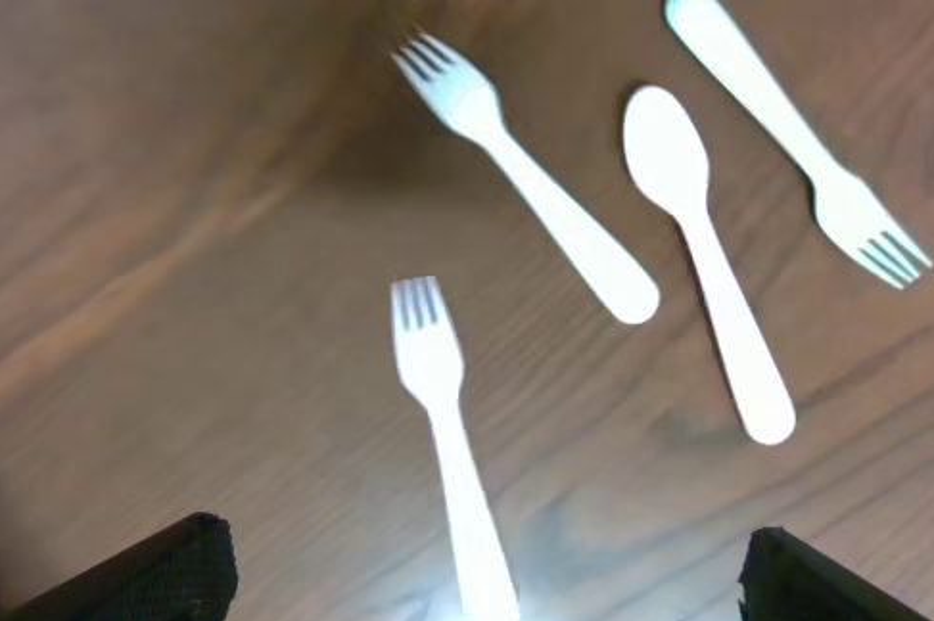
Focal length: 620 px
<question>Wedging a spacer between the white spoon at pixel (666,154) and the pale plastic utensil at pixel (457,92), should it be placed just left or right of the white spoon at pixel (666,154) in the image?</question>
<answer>left</answer>
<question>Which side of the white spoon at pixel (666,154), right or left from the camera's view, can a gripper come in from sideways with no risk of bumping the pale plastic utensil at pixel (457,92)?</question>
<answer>right</answer>
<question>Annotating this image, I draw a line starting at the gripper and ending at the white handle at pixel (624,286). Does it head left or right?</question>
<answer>right</answer>
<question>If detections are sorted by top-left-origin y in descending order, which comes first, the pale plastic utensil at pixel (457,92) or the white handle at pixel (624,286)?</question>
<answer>the white handle</answer>
